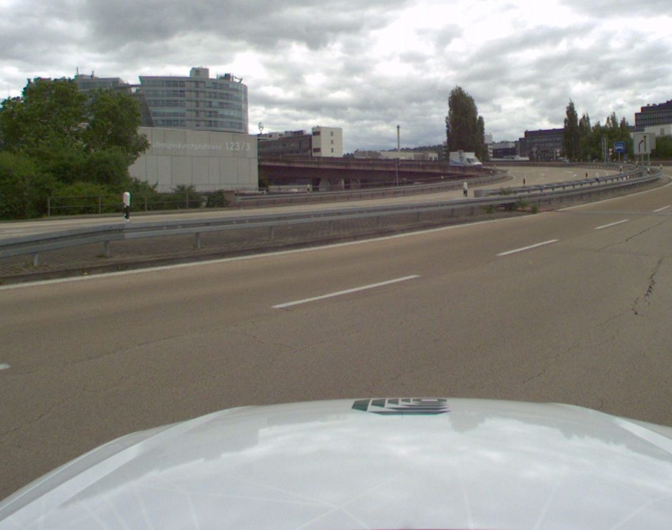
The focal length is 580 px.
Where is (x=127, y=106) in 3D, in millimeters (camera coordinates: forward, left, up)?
(61432, 21476, 16494)

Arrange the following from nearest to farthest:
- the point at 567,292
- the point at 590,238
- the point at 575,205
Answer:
1. the point at 567,292
2. the point at 590,238
3. the point at 575,205

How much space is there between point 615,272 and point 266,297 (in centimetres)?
563

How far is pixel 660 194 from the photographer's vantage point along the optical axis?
2946cm

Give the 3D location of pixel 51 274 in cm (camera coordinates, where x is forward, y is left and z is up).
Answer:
(997, 451, -9)

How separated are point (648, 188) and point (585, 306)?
3298cm

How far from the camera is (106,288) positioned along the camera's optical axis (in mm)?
8689

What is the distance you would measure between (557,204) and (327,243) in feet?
50.3

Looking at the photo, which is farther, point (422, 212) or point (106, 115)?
point (106, 115)

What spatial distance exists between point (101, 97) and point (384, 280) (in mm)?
61232

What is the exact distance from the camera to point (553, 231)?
50.9 ft

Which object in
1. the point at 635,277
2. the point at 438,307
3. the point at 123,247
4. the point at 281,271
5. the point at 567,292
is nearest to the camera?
the point at 438,307

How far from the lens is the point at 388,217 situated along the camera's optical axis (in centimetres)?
1942

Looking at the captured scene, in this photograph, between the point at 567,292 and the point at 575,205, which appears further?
the point at 575,205

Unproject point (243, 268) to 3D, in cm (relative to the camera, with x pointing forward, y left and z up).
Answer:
(1036, 154, -3)

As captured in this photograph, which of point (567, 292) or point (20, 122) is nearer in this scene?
point (567, 292)

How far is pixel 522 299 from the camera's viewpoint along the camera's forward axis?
7.28 metres

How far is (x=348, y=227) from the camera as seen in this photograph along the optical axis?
16.6 meters

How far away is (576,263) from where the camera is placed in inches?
402

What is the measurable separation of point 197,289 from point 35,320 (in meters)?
2.23

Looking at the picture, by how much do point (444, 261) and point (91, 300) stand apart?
19.8ft

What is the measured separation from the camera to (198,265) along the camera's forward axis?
10768mm

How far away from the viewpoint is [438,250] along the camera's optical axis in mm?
12450
